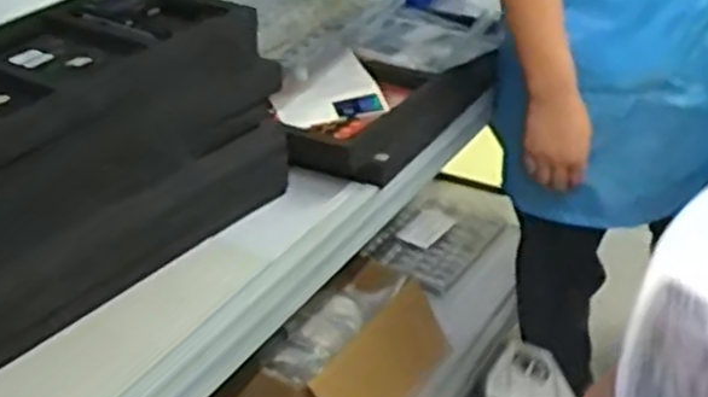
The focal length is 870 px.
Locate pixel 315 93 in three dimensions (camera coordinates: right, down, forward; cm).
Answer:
(-4.9, -13.2, 108.2)

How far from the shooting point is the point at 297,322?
137.6 centimetres

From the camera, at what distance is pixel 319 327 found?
1.363 meters

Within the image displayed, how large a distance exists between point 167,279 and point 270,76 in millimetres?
251

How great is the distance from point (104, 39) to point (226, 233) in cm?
24.6

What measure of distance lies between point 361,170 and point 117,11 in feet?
1.060

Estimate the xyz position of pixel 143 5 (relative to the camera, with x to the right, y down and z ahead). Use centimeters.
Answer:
(-23.2, -21.2, 93.8)

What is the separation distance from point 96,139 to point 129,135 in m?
0.038

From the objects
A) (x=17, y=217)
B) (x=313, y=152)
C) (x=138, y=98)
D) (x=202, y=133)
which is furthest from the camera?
(x=313, y=152)

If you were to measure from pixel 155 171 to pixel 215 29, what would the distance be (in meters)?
0.176

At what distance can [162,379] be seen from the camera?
0.757 m

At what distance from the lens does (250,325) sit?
84.5cm

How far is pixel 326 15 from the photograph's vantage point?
46.74 inches

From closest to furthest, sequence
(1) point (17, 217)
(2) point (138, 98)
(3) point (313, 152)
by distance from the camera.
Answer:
(1) point (17, 217) → (2) point (138, 98) → (3) point (313, 152)

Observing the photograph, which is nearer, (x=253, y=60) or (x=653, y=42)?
(x=253, y=60)

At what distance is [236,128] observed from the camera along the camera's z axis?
924mm

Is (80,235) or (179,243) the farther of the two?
(179,243)

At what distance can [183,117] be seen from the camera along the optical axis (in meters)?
0.856

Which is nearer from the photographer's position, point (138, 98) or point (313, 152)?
point (138, 98)

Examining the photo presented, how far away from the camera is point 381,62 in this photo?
117.4cm

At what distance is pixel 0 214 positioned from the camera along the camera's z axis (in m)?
0.709

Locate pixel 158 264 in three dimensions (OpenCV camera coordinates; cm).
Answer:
(-20.2, 6.9, 88.3)

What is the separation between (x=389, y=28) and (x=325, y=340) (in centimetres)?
48.5
